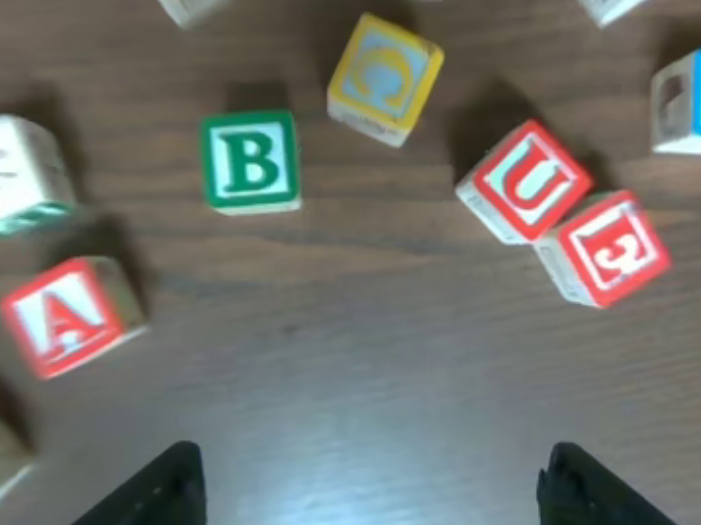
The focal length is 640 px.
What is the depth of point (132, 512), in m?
0.07
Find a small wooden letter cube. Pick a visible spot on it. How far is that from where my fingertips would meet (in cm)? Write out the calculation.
Where the fingertips would meet: at (360, 480), depth ≈ 9.5 cm
Small wooden letter cube: at (525, 187), depth ≈ 20.8 cm
Forward = object depth - fingertip depth = 20.8 - 9.5 = 11.3 cm
Right of the fingertips ≈ 5.3 cm
Down from the fingertips ≈ -5.6 cm
Distance = sqrt(forward^2 + right^2 + down^2) = sqrt(11.3^2 + 5.3^2 + (-5.6)^2) = 13.7 cm
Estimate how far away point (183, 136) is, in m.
0.23
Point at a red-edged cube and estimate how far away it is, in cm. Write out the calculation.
Position in the image: (604, 253)
Opposite edges: (577, 214), (629, 293)
Apparent size = sqrt((629 - 577)^2 + (293 - 214)^2) = 95 px
True size ≈ 3.1 cm
Depth = focal length * true size / apparent size = 640 * 3.1 / 95 = 20.9 cm
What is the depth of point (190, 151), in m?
0.23
